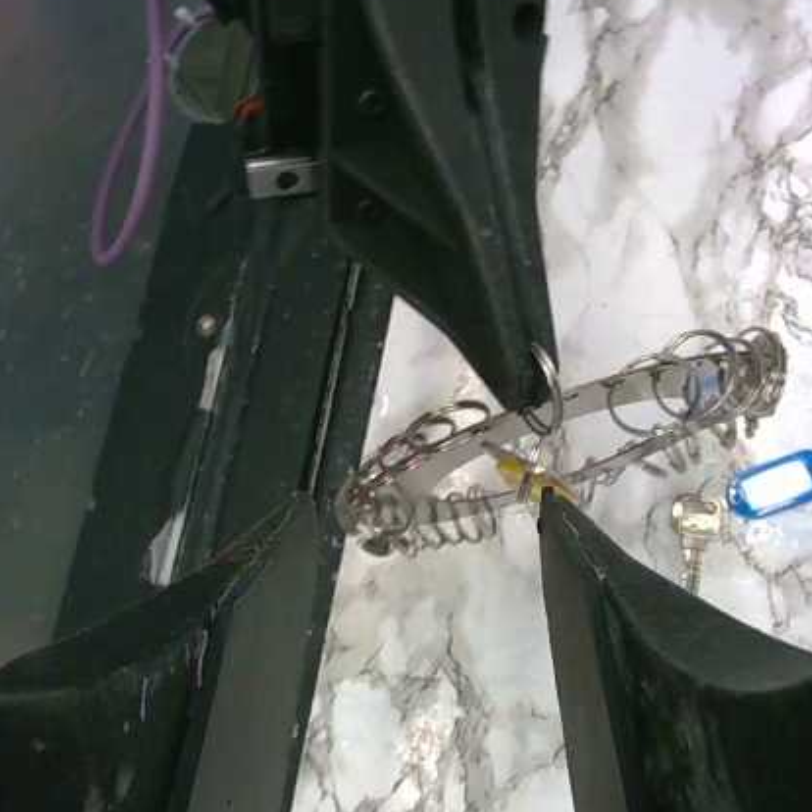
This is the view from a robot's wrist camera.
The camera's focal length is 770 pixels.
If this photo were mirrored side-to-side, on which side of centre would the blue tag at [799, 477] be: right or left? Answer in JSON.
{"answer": "left"}
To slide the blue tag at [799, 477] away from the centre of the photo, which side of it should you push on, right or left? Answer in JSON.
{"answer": "left"}
